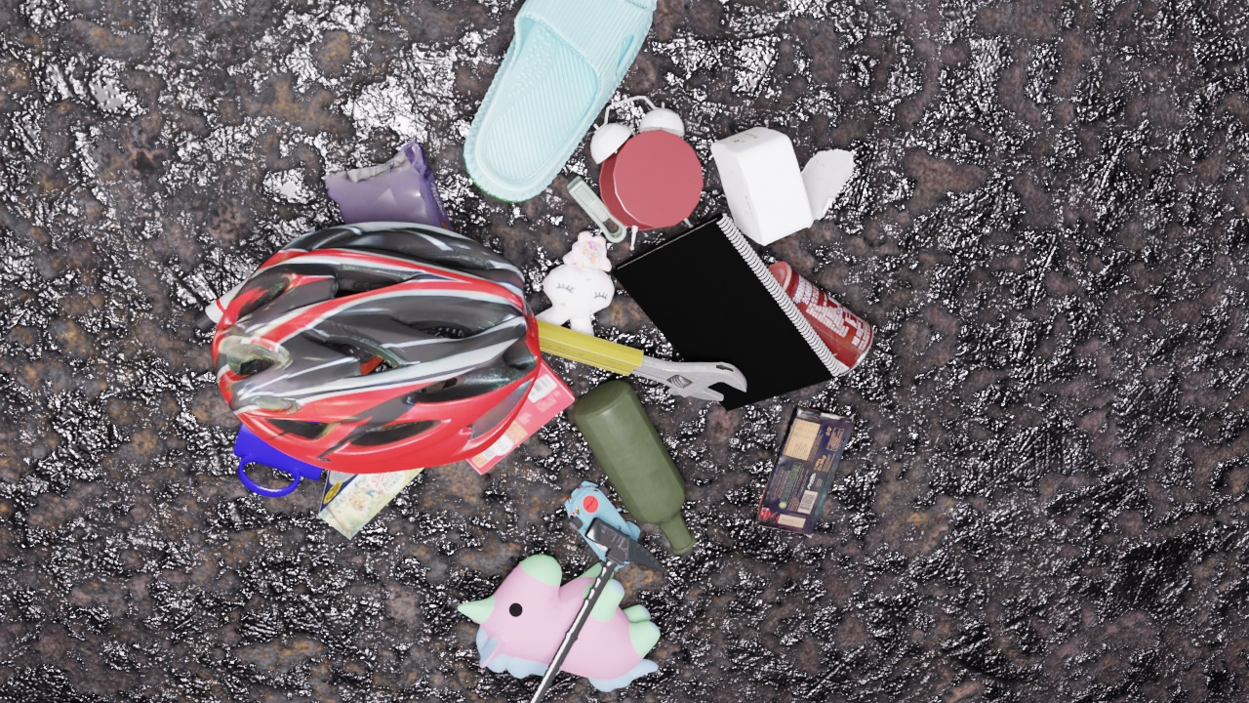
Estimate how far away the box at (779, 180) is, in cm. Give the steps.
Opposite edges: (716, 166), (854, 166)
True span ≈ 13.4 cm
Span in the image = 854 - 716 = 138 px
Focal length ≈ 900 px
Distance from the camera = focal length × true span / span in the image = 900 × 13.4 / 138 = 87.4 cm
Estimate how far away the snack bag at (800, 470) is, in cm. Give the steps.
Opposite edges: (825, 412), (782, 529)
True span ≈ 14.3 cm
Span in the image = √((825 - 782)² + (529 - 412)²) = 125 px
Distance from the camera = focal length × true span / span in the image = 900 × 14.3 / 125 = 103.0 cm
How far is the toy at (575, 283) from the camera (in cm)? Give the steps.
Opposite edges: (588, 231), (558, 325)
True span ≈ 10.1 cm
Span in the image = √((588 - 558)² + (325 - 231)²) = 99 px
Distance from the camera = focal length × true span / span in the image = 900 × 10.1 / 99 = 91.8 cm
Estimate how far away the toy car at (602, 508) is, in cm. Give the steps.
Opposite edges: (587, 481), (636, 540)
True span ≈ 8.6 cm
Span in the image = √((636 - 587)² + (540 - 481)²) = 77 px
Distance from the camera = focal length × true span / span in the image = 900 × 8.6 / 77 = 100.5 cm
